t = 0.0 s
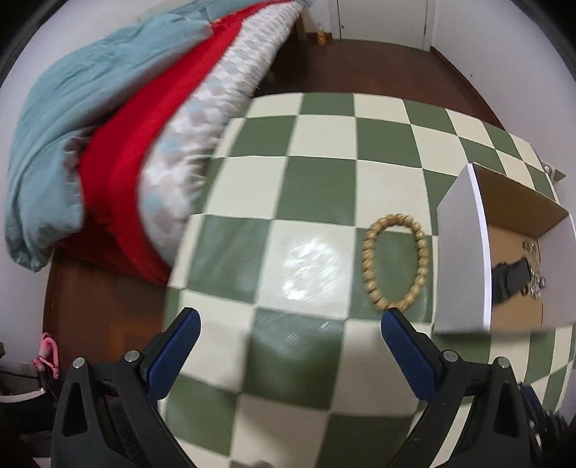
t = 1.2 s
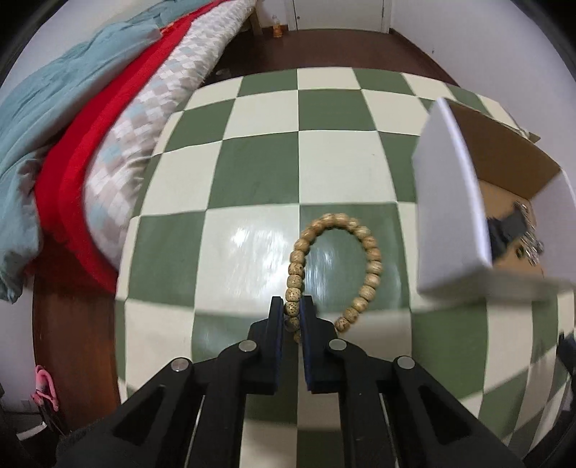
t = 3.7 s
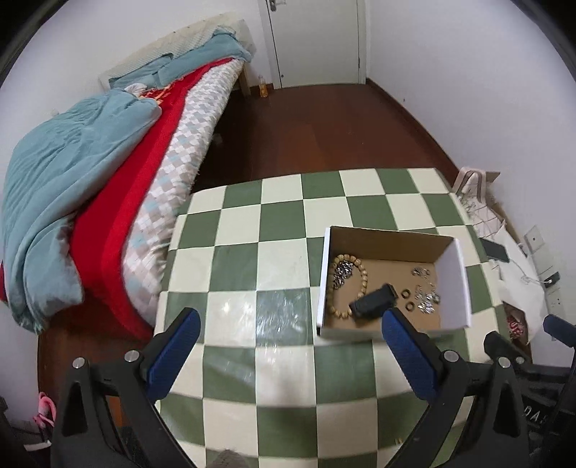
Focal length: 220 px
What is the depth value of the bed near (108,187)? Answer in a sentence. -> The bed near (108,187) is at a depth of 425 mm.
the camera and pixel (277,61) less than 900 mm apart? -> no
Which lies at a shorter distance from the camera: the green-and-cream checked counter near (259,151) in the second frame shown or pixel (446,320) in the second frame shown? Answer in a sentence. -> Of the two, the green-and-cream checked counter near (259,151) in the second frame shown and pixel (446,320) in the second frame shown, the one nearest the camera is pixel (446,320) in the second frame shown.
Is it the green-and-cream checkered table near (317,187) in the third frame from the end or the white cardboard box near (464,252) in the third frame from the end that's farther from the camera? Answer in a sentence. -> Ranking the green-and-cream checkered table near (317,187) in the third frame from the end and the white cardboard box near (464,252) in the third frame from the end by depth, the farther comes out as the green-and-cream checkered table.
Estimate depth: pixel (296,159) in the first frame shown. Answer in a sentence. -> Relative to the camera, pixel (296,159) in the first frame shown sits at a depth of 230 mm.
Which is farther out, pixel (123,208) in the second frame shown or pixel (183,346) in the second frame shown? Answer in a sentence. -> As for pixel (123,208) in the second frame shown and pixel (183,346) in the second frame shown, the farther away is pixel (123,208) in the second frame shown.
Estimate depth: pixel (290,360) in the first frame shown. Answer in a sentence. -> In camera coordinates, pixel (290,360) in the first frame shown has a depth of 159 mm.
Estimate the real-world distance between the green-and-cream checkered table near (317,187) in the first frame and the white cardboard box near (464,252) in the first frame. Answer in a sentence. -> The 3D distance between the green-and-cream checkered table near (317,187) in the first frame and the white cardboard box near (464,252) in the first frame comes to 147 mm.
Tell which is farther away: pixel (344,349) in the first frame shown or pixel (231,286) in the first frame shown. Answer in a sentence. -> Between pixel (231,286) in the first frame shown and pixel (344,349) in the first frame shown, the one that lies farther from the camera is pixel (231,286) in the first frame shown.
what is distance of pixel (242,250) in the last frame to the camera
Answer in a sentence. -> Pixel (242,250) in the last frame has a depth from the camera of 346 mm.
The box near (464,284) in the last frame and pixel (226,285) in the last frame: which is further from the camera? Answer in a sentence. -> Comparing the box near (464,284) in the last frame with pixel (226,285) in the last frame, the object at greater depth is pixel (226,285) in the last frame.
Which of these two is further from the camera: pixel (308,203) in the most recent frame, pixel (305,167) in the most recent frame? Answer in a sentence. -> Between pixel (308,203) in the most recent frame and pixel (305,167) in the most recent frame, the object deeper in the scene is pixel (305,167) in the most recent frame.
